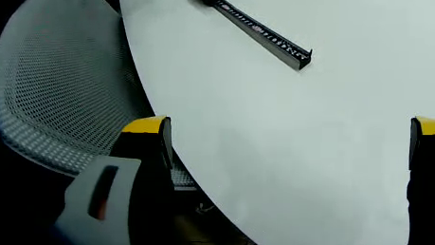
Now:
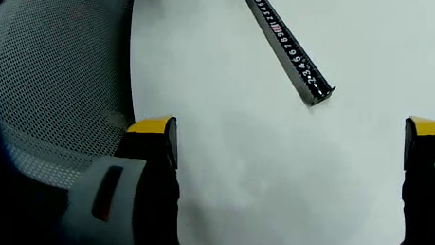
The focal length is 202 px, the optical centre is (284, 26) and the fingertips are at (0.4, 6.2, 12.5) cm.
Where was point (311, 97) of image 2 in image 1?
[297, 64]
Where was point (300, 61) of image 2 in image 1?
[282, 43]
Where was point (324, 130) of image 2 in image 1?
[312, 88]
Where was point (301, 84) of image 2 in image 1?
[287, 58]
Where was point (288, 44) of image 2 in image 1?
[269, 35]
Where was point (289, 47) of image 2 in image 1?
[271, 37]
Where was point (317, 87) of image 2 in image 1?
[299, 55]
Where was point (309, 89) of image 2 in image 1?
[295, 59]
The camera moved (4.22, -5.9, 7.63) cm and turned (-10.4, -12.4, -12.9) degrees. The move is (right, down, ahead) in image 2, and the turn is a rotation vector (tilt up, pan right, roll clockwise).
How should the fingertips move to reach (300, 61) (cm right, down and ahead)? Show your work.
In image 1: (282, 43)
Lens distortion: small
Corrected for the turn = (282, 43) rotated by (10.4, 12.4, 12.9) degrees = (326, 10)
Shift in y = 10 - 61 = -51 px
Pixels from centre = 10 - 26 = -16 px
Depth = (focal length * move down - pixels from centre * move ahead) / shift = (202 * (-5.9) - (-16) * 7.63) / (-51) = (-1191.8 - (-122.08)) / (-51) = -1069.72 / (-51) = 21.0 cm
Right of the camera = (x - centre x) * depth / focal length = (300 - 284) * 21.0 / 202 = 1.7 cm
Down from the camera = (y - centre y) * depth / focal length = (61 - 26) * 21.0 / 202 = 3.6 cm
From the fingertips = (right, down, depth) - fingertips = (1.7, 3.6, 21.0) - (0.4, 6.2, 12.5) = (1.3, -2.6, 8.5) cm
Between the fingers? no
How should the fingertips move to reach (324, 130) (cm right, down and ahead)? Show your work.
In image 1: (312, 88)
Lens distortion: too large to triangulate
Depth ≈ 17.7 cm
Right of the camera ≈ 3.9 cm
Down from the camera ≈ 10.3 cm
From the fingertips = (right, down, depth) - fingertips = (3.9, 10.3, 17.7) - (0.4, 6.2, 12.5) = (3.5, 4.1, 5.2) cm
Between the fingers? no
